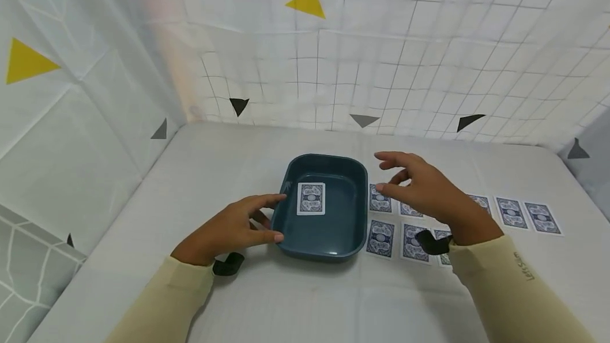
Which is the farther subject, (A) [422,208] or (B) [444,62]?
(B) [444,62]

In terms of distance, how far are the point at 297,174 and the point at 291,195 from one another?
56mm

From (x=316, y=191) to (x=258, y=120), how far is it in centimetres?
29.3

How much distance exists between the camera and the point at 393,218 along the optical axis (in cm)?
55.4

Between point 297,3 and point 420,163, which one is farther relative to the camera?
point 297,3

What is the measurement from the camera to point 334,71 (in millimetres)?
595

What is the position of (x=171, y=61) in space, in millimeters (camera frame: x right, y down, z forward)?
(-287, -261, 597)

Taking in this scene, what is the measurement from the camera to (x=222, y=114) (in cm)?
73.9

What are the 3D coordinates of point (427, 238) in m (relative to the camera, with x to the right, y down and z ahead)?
(0.186, 0.112, 0.408)

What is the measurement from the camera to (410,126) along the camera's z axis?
0.708 metres

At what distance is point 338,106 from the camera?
0.680 m

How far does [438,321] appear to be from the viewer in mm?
432

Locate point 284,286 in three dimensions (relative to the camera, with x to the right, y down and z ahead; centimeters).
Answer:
(-3.4, 20.9, 46.0)

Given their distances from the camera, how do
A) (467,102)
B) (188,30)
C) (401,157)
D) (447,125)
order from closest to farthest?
1. (401,157)
2. (188,30)
3. (467,102)
4. (447,125)

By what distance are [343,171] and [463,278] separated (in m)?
0.345

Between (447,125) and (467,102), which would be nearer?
(467,102)

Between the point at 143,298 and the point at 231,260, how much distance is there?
0.423ft

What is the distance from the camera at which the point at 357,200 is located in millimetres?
575

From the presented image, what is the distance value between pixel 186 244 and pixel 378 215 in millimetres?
358

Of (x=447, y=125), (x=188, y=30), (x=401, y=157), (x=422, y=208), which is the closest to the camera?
(x=422, y=208)

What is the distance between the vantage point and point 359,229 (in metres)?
0.522

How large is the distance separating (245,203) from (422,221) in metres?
0.353

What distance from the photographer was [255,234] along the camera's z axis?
0.433m
